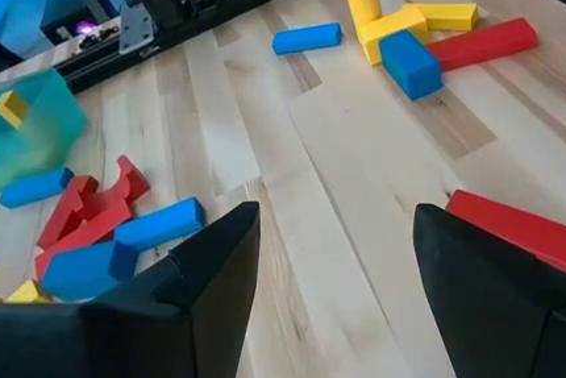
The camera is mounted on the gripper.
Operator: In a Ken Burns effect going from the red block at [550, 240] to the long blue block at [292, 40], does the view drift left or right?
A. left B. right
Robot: A
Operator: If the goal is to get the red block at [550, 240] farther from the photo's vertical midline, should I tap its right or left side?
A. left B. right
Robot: A
